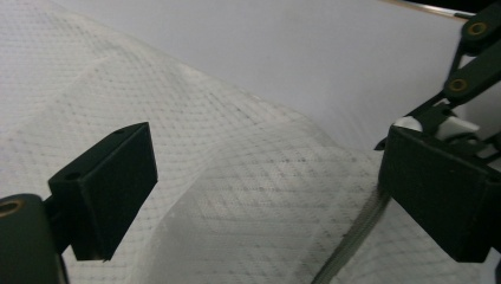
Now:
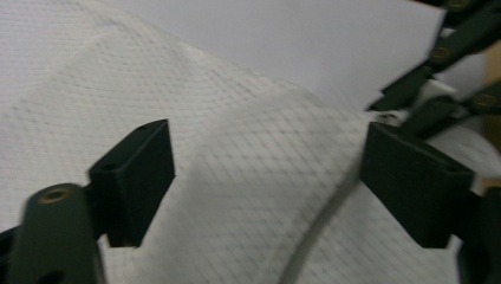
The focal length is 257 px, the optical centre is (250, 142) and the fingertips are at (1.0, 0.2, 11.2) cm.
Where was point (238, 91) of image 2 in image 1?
[237, 117]
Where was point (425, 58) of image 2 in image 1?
[442, 90]
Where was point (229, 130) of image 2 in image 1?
[230, 160]
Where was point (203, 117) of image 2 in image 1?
[202, 146]
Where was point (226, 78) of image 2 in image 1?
[225, 102]
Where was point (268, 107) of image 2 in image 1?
[270, 135]
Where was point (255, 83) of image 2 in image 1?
[256, 108]
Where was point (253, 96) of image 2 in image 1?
[254, 123]
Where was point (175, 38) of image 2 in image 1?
[174, 60]
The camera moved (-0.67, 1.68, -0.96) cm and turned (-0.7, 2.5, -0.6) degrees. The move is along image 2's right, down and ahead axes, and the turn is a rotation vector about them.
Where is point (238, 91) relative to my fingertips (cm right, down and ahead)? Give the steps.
Same point in image 1: (237, 117)
Lens distortion: small
Without the rotation = (237, 117) rotated by (0.7, -2.5, 0.6) degrees = (226, 114)
Parallax in y = 114 - 91 = 23 px
Pixels from centre = 114 - 142 = -28 px
Depth = (focal length · move down - pixels from centre · move ahead) / parallax = (257 · 1.68 - (-28) · (-0.96)) / 23 = (431.76 - 26.88) / 23 = 404.88 / 23 = 17.6 cm
Right of the camera = (x - centre x) · depth / focal length = (238 - 250) · 17.6 / 257 = -0.8 cm
Down from the camera = (y - centre y) · depth / focal length = (91 - 142) · 17.6 / 257 = -3.5 cm
Offset = (right, down, depth) - fingertips = (-0.8, -3.5, 17.6) - (1.0, 0.2, 11.2) = (-1.8, -3.7, 6.4) cm
If I closed now, would that point be between the fingertips? no
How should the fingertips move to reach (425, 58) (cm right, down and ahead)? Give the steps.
Same point in image 1: (442, 90)
Lens distortion: small
Without the rotation = (442, 90) rotated by (0.7, -2.5, 0.6) degrees = (426, 90)
Parallax in y = 90 - 58 = 32 px
Pixels from centre = 90 - 142 = -52 px
Depth = (focal length · move down - pixels from centre · move ahead) / parallax = (257 · 1.68 - (-52) · (-0.96)) / 32 = (431.76 - 49.92) / 32 = 381.84 / 32 = 11.9 cm
Right of the camera = (x - centre x) · depth / focal length = (425 - 250) · 11.9 / 257 = 8.1 cm
Down from the camera = (y - centre y) · depth / focal length = (58 - 142) · 11.9 / 257 = -3.9 cm
Offset = (right, down, depth) - fingertips = (8.1, -3.9, 11.9) - (1.0, 0.2, 11.2) = (7.1, -4.1, 0.7) cm
If I closed now, would that point be between the fingertips? no
